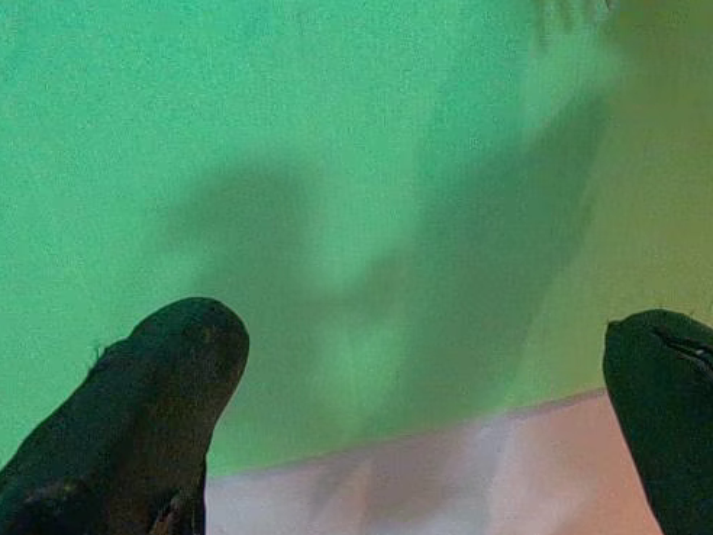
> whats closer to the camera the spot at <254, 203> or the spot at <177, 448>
the spot at <177, 448>
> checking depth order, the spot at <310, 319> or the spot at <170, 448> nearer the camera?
the spot at <170, 448>
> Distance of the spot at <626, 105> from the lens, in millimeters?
284 mm
